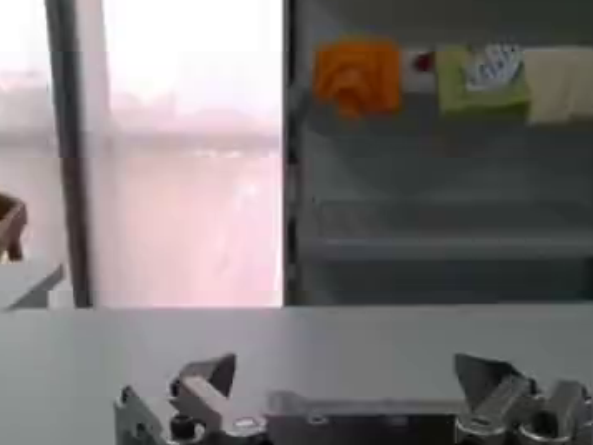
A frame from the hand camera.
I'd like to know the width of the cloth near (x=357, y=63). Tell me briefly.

Just about 17.7 centimeters.

